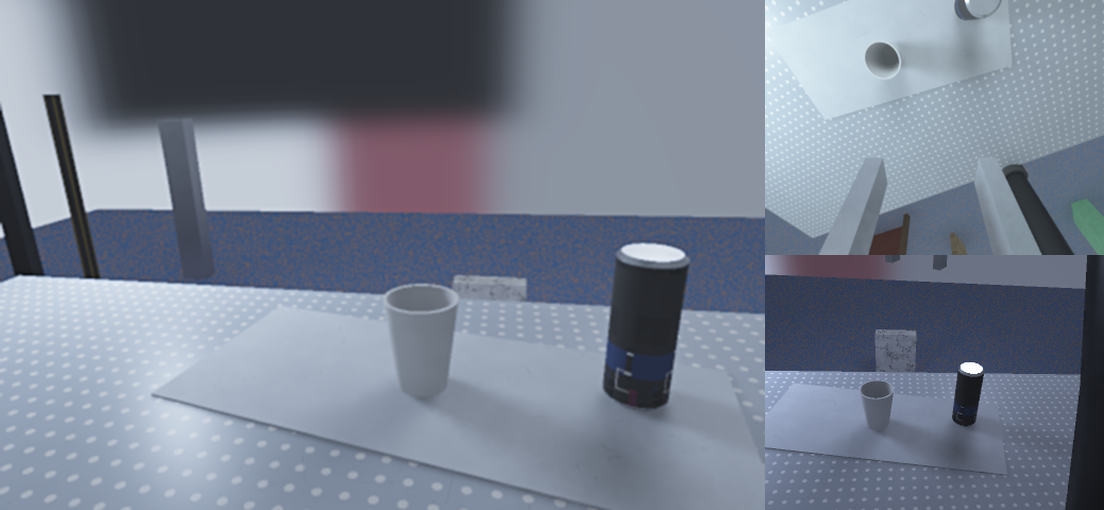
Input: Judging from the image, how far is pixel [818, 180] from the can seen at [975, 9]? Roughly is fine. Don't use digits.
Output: Twenty-six inches
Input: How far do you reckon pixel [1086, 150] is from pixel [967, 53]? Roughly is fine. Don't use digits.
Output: Seventy-six inches
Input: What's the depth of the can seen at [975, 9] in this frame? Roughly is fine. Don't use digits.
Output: Ten inches
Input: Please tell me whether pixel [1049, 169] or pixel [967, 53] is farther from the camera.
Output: Pixel [1049, 169]
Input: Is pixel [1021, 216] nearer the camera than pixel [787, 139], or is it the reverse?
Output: Pixel [1021, 216]
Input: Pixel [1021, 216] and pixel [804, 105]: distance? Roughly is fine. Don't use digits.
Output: Twenty-one inches
